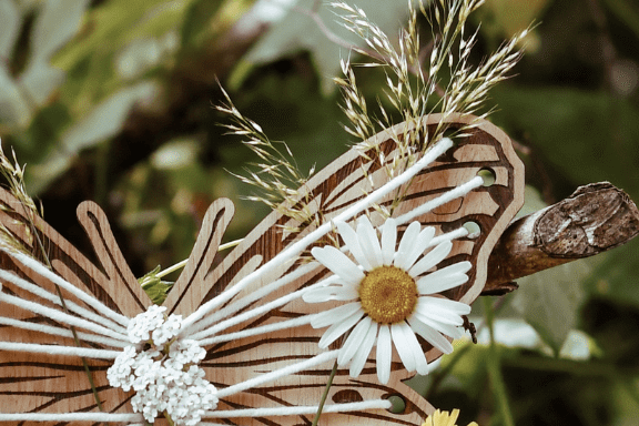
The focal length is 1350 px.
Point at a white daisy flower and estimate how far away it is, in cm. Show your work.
Pixel: (387, 295)
Edges: (323, 350), (446, 235)
Size in pixels = √((446 - 323)² + (350 - 235)²) = 168 px
Real size ≈ 3.7 cm
Distance = focal length · real size / size in pixels = 1350 · 3.7 / 168 = 29.7 cm
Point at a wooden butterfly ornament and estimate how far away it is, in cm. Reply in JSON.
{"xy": [133, 357], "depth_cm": 31.0}
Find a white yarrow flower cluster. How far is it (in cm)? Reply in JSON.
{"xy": [163, 372], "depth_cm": 30.7}
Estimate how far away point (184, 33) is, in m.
0.55
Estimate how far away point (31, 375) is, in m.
0.32
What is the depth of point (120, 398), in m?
0.32
